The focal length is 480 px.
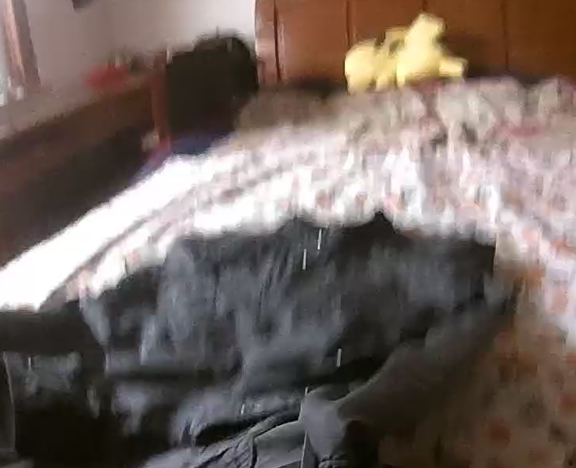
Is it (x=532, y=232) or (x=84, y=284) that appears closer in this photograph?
(x=532, y=232)

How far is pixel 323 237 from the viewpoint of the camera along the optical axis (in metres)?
0.638

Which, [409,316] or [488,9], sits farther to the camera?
[488,9]

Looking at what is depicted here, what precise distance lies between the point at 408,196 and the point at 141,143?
144.4 cm

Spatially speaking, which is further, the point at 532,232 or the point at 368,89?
the point at 368,89

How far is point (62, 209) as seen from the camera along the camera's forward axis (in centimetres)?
162.5

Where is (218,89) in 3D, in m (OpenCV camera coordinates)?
(-0.271, -0.559, 1.791)

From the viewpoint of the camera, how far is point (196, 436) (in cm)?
33.5

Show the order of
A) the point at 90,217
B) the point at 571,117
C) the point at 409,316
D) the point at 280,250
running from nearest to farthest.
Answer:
the point at 409,316 < the point at 280,250 < the point at 90,217 < the point at 571,117

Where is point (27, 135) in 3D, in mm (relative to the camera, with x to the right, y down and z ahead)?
(-914, -373, 1504)

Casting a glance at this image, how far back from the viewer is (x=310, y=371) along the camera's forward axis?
14.68 inches

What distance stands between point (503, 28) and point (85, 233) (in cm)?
166.0

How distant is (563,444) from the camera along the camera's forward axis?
307 mm

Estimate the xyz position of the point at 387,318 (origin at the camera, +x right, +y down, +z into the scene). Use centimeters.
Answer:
(8.7, 7.4, 41.4)

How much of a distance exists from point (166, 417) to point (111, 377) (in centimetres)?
9.3

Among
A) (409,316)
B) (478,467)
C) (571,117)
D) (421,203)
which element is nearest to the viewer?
(478,467)

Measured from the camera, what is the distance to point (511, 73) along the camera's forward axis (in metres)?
1.645

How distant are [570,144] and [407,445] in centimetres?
99.0

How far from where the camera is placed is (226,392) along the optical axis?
38.3 centimetres

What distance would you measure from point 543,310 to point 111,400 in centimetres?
44.7

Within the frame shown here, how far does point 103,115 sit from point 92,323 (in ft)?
5.010

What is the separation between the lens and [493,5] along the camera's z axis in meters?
1.667

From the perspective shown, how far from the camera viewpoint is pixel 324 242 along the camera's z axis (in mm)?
626
